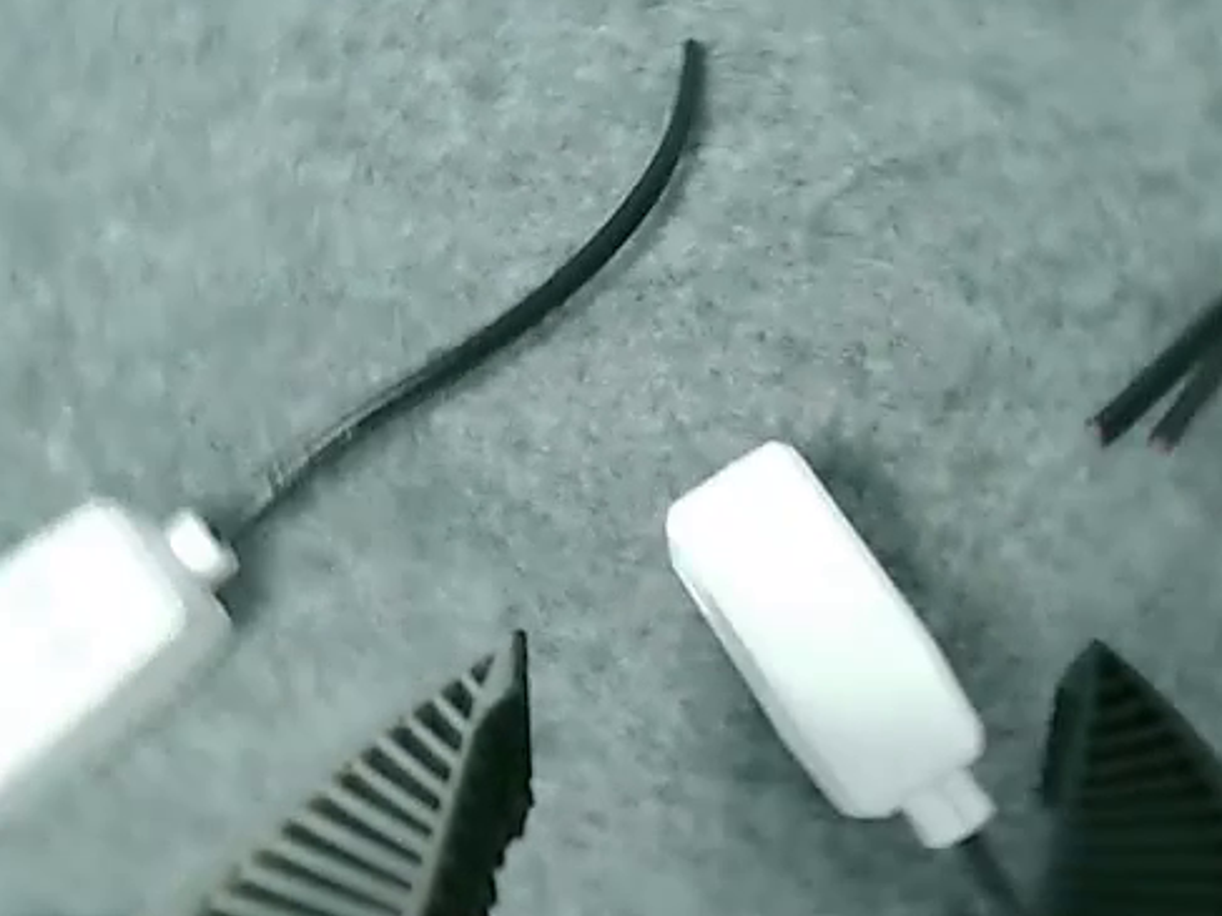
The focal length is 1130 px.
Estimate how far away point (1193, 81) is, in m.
0.197
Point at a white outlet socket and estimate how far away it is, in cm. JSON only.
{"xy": [826, 631], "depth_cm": 15.2}
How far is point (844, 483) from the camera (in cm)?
18.7
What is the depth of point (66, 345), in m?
0.226
